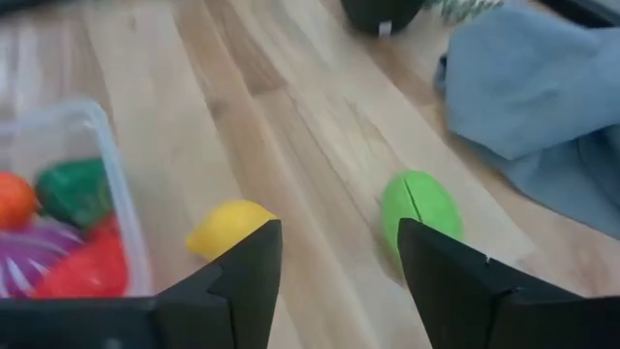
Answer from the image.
how far left or right do the fingers have to go to be in line with the bumpy green toy fruit at column 72, row 189
Report lengths in millimetres. Answer in JSON. Use signs: + is right. -> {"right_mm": -171}
How deep is the bumpy green toy fruit at column 72, row 189 relative to the fingertips, in the gripper's pointing direction in millimetres? Answer in JSON. -> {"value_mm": 97}
